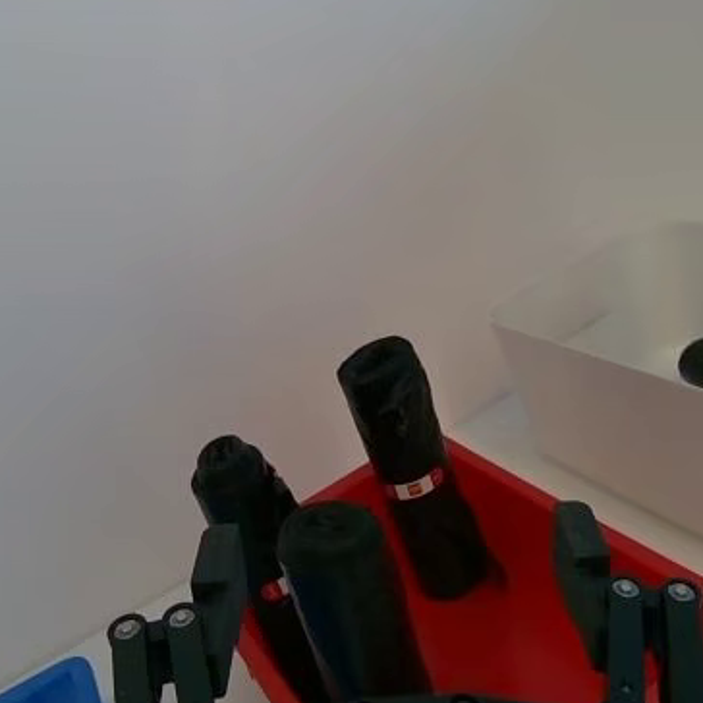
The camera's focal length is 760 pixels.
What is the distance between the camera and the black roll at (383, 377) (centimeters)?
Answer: 39.3 centimeters
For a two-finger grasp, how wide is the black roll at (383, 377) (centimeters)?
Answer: 3.8 centimeters
